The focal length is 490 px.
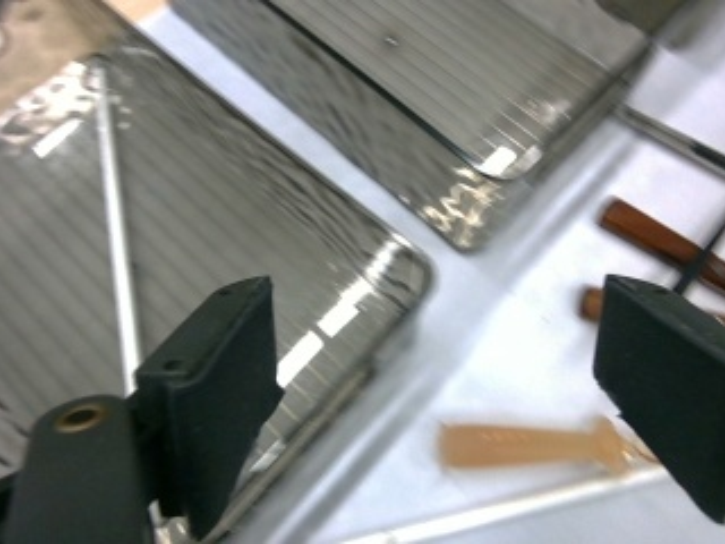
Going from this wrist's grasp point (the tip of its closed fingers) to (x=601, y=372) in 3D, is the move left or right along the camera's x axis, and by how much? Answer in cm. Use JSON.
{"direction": "right", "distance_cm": 3.2}

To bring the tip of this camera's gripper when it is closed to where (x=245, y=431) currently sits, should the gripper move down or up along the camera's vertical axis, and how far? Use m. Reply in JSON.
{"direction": "down", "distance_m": 0.020}

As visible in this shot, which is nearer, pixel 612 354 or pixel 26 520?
pixel 26 520

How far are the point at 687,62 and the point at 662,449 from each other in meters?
0.29

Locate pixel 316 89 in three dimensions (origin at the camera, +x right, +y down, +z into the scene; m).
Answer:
(-0.022, -0.088, 0.239)

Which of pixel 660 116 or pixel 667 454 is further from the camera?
pixel 660 116

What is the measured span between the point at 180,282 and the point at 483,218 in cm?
15.0

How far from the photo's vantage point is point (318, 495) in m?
0.21

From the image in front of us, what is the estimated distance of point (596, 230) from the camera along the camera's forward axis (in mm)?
247

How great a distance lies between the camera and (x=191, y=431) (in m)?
0.07

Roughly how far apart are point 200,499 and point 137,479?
0.02 metres

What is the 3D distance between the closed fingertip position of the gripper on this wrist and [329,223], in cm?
10.9

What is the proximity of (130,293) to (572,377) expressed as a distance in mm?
216

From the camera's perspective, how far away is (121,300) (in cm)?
24.8

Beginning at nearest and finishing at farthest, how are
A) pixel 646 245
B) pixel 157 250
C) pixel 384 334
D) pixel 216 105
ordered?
pixel 384 334, pixel 216 105, pixel 646 245, pixel 157 250

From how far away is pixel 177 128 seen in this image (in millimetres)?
281

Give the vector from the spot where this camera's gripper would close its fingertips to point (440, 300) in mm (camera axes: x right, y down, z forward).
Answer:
(21, 6, 127)

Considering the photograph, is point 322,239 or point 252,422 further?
point 322,239

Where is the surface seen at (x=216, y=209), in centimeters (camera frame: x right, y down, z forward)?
(-7.6, -3.2, 26.2)

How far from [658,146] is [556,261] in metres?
0.10

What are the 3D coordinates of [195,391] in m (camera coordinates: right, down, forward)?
(-0.022, 0.016, 0.068)

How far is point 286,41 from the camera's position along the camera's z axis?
8.86 inches

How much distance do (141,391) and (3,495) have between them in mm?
19

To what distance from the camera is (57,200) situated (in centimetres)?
27.1

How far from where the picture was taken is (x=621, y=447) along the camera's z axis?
0.674 ft

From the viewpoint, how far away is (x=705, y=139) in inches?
10.31

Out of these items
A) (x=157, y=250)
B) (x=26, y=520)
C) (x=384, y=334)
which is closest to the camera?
(x=26, y=520)
